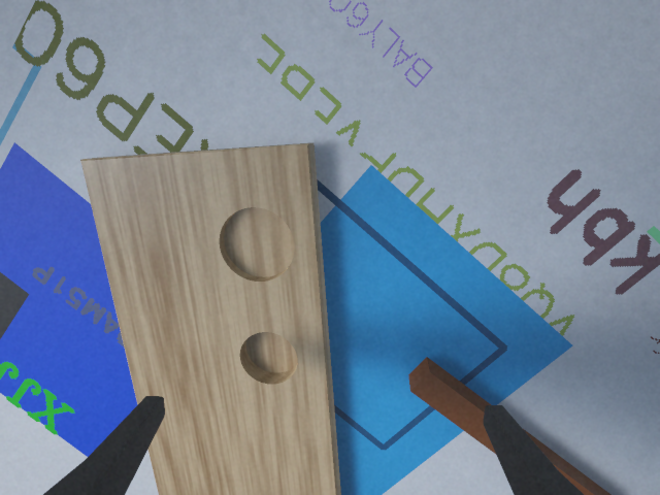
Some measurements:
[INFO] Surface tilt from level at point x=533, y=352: 0°
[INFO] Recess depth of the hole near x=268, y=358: 0.7cm
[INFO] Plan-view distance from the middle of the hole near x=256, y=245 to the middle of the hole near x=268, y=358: 3.9cm
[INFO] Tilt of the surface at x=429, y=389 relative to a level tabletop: 0°
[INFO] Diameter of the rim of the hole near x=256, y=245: 2.3cm
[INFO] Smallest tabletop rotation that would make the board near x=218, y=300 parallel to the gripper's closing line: 84°
